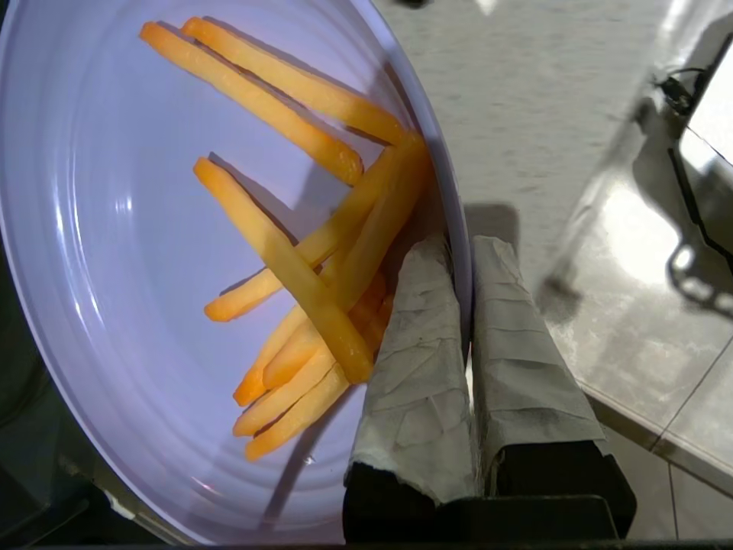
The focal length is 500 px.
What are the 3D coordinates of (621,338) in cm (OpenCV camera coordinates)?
(52.0, 12.8, 96.1)

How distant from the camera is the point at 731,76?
62.8cm

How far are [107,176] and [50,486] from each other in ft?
0.86

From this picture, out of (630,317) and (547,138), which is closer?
(547,138)

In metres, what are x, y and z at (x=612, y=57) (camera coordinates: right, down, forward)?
(0.100, -0.089, 0.193)

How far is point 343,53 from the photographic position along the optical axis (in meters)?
0.16

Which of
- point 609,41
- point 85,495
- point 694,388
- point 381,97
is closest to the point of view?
point 381,97

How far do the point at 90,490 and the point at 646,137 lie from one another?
96.2 centimetres

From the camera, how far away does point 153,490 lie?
0.675ft

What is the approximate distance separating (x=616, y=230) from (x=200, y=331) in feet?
2.97

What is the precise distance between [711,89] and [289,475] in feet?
2.48

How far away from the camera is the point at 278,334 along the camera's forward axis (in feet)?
0.63

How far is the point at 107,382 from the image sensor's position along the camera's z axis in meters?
0.22

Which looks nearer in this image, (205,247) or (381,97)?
(381,97)

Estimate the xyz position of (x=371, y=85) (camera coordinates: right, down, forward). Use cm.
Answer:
(0.2, -5.8, 15.2)

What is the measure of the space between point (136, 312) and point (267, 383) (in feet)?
0.26

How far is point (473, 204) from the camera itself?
0.23 metres

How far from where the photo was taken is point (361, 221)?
0.15 meters

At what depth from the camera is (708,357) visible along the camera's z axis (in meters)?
0.89

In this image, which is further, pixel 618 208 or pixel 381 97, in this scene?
pixel 618 208

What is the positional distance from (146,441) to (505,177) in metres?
0.20

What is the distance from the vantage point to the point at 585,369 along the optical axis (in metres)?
1.01

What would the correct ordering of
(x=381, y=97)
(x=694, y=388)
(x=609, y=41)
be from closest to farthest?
(x=381, y=97) < (x=609, y=41) < (x=694, y=388)
